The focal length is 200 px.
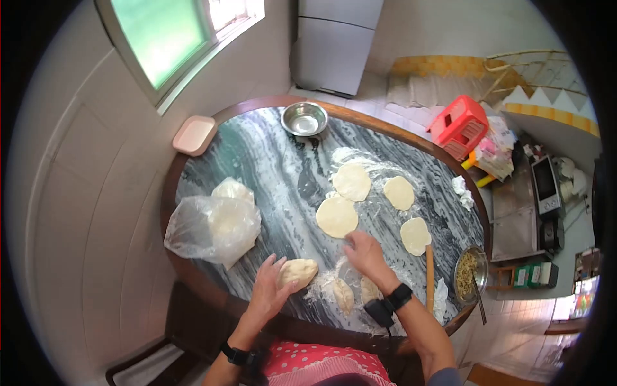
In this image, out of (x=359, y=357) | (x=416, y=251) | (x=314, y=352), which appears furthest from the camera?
(x=416, y=251)

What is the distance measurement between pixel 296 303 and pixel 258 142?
0.52m

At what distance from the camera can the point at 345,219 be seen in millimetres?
575

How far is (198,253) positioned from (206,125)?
0.49 m

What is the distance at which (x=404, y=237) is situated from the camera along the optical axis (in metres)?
0.57

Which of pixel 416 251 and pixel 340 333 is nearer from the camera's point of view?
pixel 340 333

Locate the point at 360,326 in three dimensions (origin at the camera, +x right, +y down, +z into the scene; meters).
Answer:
(0.154, 0.357, 0.481)

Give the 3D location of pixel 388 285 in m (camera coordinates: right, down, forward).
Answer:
(0.157, 0.157, 0.336)

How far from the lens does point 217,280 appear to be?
0.51 meters

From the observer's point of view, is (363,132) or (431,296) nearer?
(431,296)

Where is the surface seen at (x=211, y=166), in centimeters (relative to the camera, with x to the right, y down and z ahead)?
(-32.7, -12.8, 61.5)

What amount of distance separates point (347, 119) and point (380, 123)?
0.447 feet

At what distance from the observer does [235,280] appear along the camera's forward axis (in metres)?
0.51

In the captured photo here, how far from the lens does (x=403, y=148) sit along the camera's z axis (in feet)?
2.22

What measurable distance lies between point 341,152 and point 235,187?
14.09 inches

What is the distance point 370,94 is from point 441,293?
197.2cm

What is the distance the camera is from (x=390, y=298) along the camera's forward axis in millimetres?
324

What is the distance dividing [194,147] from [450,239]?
98.0 centimetres

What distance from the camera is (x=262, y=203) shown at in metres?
0.58

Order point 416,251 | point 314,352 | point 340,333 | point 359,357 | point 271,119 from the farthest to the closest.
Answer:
point 271,119, point 416,251, point 340,333, point 314,352, point 359,357

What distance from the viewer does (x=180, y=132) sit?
60.6 centimetres

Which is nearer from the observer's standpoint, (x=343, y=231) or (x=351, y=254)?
(x=351, y=254)

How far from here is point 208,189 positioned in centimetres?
58.6
